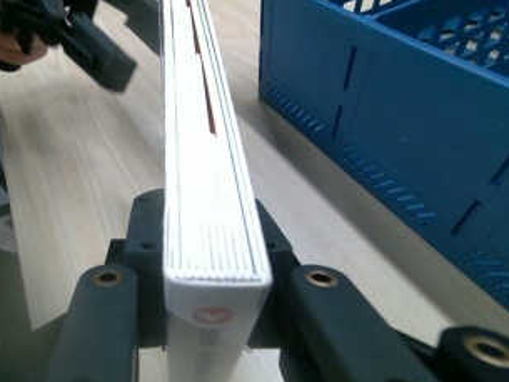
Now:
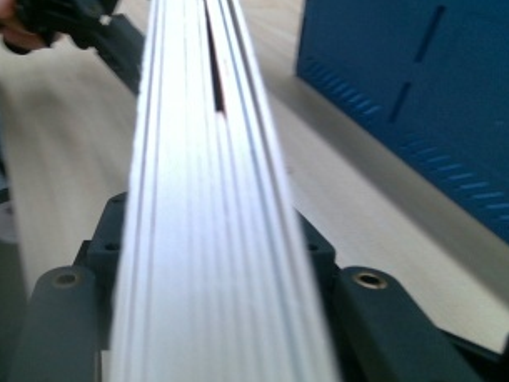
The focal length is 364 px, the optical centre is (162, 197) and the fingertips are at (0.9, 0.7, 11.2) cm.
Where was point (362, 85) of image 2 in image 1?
[309, 107]
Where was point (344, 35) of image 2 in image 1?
[292, 66]
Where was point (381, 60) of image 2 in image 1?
[320, 87]
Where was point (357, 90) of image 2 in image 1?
[306, 111]
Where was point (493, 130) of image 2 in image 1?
[401, 145]
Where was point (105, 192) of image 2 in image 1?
[94, 205]
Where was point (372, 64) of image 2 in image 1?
[314, 90]
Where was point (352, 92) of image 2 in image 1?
[303, 113]
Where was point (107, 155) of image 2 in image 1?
[94, 172]
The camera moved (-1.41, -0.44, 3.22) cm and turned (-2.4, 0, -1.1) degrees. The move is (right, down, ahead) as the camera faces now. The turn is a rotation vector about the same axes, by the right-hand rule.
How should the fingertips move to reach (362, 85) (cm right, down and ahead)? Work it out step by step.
In image 1: (309, 107)
Lens distortion: small
Without the rotation = (309, 107) rotated by (2.4, 0, 1.1) degrees = (313, 94)
Parallax in x = 313 - 362 = -49 px
Pixels from centre = 313 - 162 = 151 px
Depth = (focal length * move right - pixels from centre * move ahead) / parallax = (364 * (-1.41) - 151 * 3.22) / (-49) = (-513.24 - 486.22) / (-49) = -999.46 / (-49) = 20.4 cm
Right of the camera = (x - centre x) * depth / focal length = (362 - 162) * 20.4 / 364 = 11.2 cm
Down from the camera = (y - centre y) * depth / focal length = (85 - 197) * 20.4 / 364 = -6.3 cm
Offset = (right, down, depth) - fingertips = (11.2, -6.3, 20.4) - (0.9, 0.7, 11.2) = (10.3, -7.0, 9.2) cm
Between the fingers? no
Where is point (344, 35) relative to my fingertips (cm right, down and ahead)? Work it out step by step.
In image 1: (292, 66)
Lens distortion: small
Without the rotation = (292, 66) rotated by (2.4, 0, 1.1) degrees = (297, 51)
Parallax in x = 297 - 344 = -47 px
Pixels from centre = 297 - 162 = 135 px
Depth = (focal length * move right - pixels from centre * move ahead) / parallax = (364 * (-1.41) - 135 * 3.22) / (-47) = (-513.24 - 434.7) / (-47) = -947.94 / (-47) = 20.2 cm
Right of the camera = (x - centre x) * depth / focal length = (344 - 162) * 20.2 / 364 = 10.1 cm
Down from the camera = (y - centre y) * depth / focal length = (35 - 197) * 20.2 / 364 = -9.0 cm
Offset = (right, down, depth) - fingertips = (10.1, -9.0, 20.2) - (0.9, 0.7, 11.2) = (9.2, -9.7, 9.0) cm
Between the fingers? no
